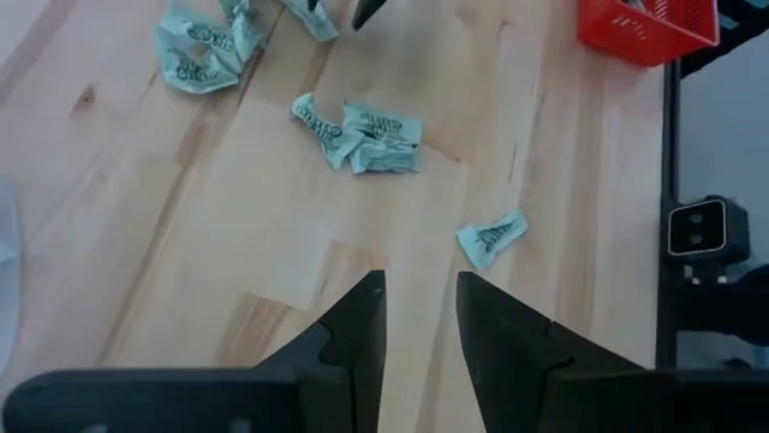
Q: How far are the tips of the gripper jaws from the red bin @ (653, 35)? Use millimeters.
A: 376 millimetres
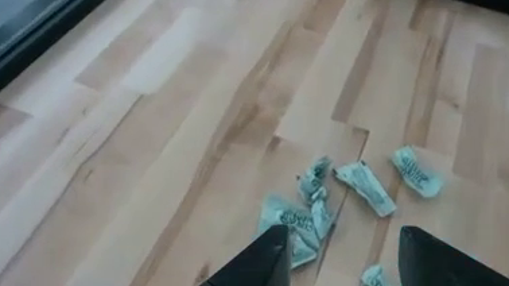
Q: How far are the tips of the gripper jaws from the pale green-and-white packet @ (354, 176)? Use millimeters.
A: 295 millimetres
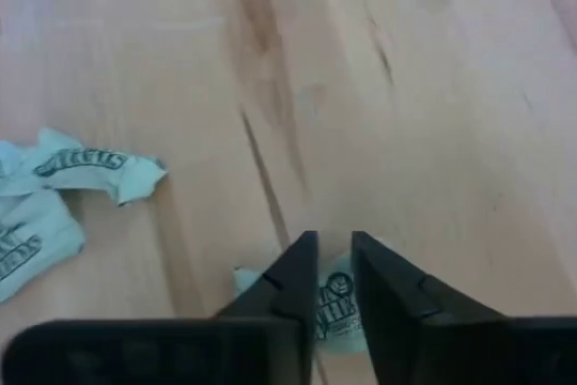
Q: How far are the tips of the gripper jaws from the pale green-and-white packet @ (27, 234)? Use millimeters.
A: 112 millimetres
